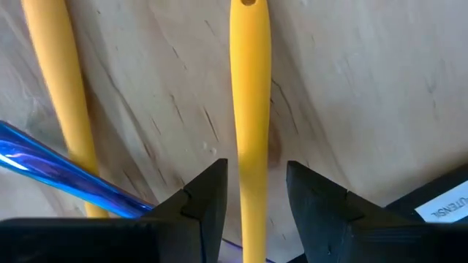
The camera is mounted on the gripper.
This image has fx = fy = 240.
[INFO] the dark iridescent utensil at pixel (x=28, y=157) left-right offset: 4.2 inches to the left
